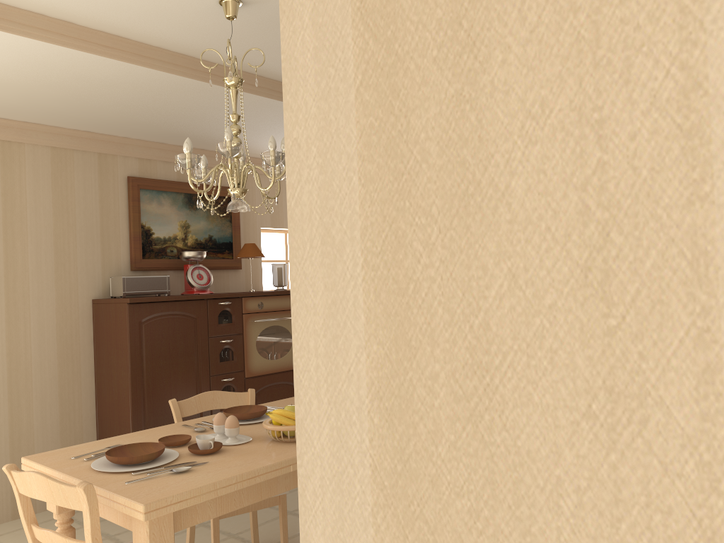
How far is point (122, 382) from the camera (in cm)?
405

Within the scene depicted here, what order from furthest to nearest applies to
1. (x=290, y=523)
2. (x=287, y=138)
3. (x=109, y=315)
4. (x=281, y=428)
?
(x=109, y=315)
(x=290, y=523)
(x=281, y=428)
(x=287, y=138)

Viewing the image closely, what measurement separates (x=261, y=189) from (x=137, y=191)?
2381mm

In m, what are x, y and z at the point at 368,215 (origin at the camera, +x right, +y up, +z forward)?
(0.00, 0.03, 0.30)

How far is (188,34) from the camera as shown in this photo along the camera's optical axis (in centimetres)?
298

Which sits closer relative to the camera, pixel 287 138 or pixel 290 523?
pixel 287 138

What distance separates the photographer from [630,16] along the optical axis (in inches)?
8.5

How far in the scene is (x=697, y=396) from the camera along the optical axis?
0.20m

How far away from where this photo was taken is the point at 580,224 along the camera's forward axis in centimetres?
23

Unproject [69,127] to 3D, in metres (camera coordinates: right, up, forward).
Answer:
(-1.95, 0.96, 4.18)

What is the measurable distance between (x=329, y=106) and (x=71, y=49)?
2993 millimetres

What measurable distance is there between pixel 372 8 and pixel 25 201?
432 centimetres

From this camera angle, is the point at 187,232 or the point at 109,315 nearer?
the point at 109,315

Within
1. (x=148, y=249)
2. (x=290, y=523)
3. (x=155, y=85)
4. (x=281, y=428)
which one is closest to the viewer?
(x=281, y=428)

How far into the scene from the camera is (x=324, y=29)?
0.31m

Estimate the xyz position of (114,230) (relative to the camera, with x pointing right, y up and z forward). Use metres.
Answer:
(-1.76, 0.29, 4.46)

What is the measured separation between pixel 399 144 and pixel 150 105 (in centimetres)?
382

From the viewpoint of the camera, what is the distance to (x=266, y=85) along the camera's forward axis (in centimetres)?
367

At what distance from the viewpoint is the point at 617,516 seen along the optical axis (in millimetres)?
221

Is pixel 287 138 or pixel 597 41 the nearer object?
pixel 597 41

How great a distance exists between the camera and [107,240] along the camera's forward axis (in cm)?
442

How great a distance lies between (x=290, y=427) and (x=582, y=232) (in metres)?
2.29

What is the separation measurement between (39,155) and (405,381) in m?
4.44
